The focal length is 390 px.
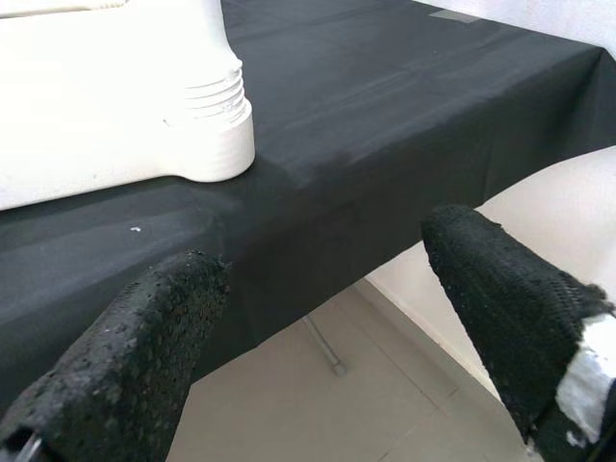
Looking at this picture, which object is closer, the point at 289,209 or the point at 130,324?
the point at 130,324

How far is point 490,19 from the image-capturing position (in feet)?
1.649

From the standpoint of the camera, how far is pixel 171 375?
7.1cm

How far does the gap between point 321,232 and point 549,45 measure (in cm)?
35.3

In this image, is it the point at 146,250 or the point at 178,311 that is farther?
the point at 146,250

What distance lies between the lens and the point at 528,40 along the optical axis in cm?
42.7

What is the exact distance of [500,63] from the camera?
38.8cm

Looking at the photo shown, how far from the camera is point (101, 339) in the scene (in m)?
0.061

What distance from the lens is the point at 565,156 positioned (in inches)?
16.67

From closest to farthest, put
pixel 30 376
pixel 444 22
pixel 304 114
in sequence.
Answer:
pixel 30 376, pixel 304 114, pixel 444 22

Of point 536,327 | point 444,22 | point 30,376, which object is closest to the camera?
point 536,327

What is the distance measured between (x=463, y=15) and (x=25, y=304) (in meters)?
0.565

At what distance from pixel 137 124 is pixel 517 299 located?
0.771 ft

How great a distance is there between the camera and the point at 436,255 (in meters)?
0.093

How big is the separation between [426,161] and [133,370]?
10.71 inches

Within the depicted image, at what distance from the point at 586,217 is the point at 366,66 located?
0.358m

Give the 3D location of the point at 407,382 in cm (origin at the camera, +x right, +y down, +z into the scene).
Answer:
(20.7, 32.2, 82.8)

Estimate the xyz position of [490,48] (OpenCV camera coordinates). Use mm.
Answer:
(193, -195, 417)

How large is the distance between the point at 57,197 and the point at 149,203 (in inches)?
2.47

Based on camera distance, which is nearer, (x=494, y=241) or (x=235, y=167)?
(x=494, y=241)

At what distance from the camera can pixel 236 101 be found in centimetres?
23.2

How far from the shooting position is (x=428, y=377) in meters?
0.830

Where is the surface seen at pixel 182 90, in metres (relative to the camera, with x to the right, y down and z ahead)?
(-0.073, -0.080, 0.222)
